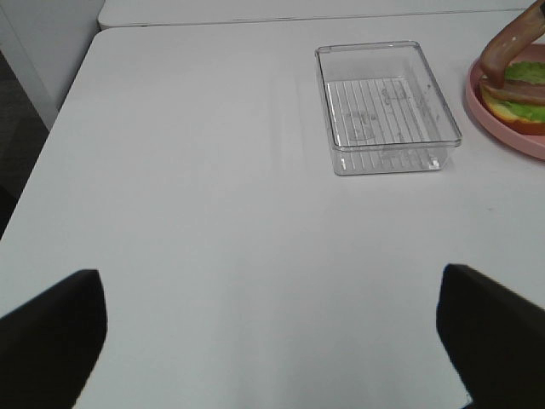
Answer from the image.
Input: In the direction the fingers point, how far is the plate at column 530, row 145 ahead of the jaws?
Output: ~33.9 cm.
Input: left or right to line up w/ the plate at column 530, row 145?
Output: Right.
